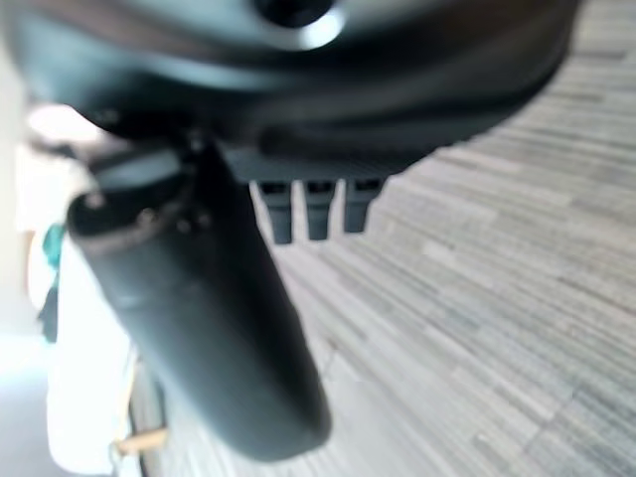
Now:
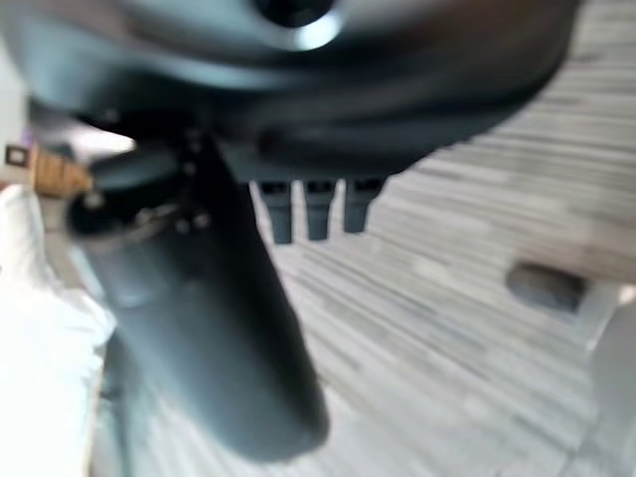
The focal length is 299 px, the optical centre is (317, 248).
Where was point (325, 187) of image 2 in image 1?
on the gripper
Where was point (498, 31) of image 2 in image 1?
on the gripper
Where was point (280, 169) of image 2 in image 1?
on the gripper
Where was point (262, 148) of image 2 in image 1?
on the gripper
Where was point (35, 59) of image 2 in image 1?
on the gripper
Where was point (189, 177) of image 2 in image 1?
on the gripper
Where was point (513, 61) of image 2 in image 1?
on the gripper
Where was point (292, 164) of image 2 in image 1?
on the gripper
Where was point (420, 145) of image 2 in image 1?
on the gripper
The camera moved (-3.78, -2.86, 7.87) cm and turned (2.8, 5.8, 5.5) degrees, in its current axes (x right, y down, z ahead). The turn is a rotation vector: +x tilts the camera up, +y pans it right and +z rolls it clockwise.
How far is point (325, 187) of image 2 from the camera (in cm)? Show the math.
In image 1: it moves with the camera, so can't triangulate
Depth: about 12.9 cm
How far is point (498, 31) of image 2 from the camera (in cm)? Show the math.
In image 1: it moves with the camera, so can't triangulate
Depth: about 4.5 cm
